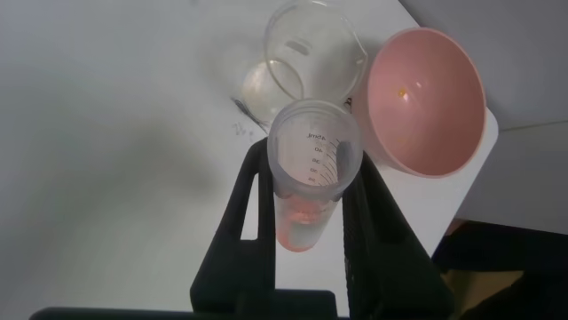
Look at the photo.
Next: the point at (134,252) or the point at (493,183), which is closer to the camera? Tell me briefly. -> the point at (134,252)
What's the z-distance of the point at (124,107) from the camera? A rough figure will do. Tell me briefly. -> Approximately 26 cm.
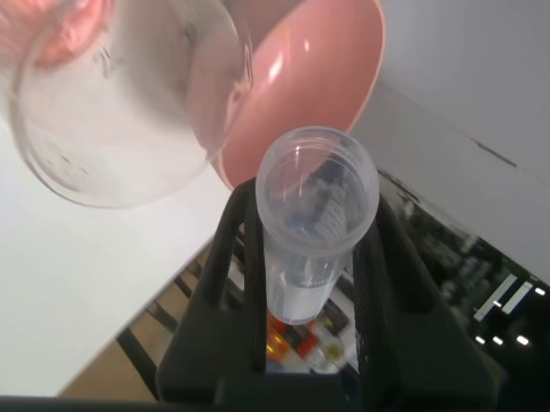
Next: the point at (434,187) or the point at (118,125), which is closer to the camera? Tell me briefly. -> the point at (118,125)
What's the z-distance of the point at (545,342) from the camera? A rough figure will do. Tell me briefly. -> Approximately 252 cm.
